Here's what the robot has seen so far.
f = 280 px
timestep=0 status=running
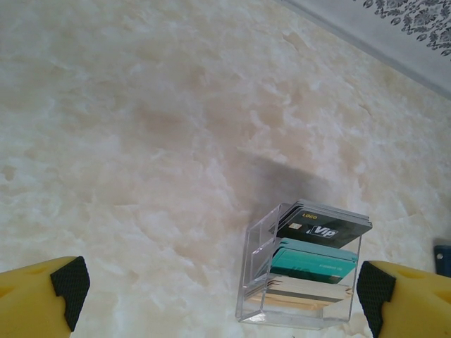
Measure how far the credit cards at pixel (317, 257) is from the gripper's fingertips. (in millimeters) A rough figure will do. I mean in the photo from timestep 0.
200mm.
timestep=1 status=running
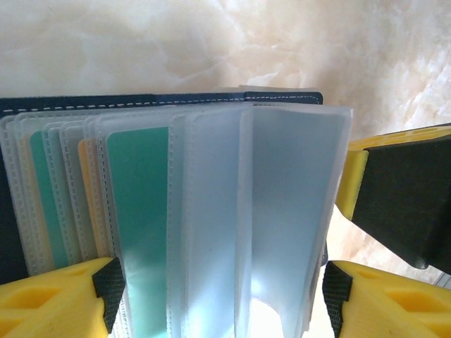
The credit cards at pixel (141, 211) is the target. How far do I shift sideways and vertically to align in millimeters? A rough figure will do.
26mm to the left and 23mm up.
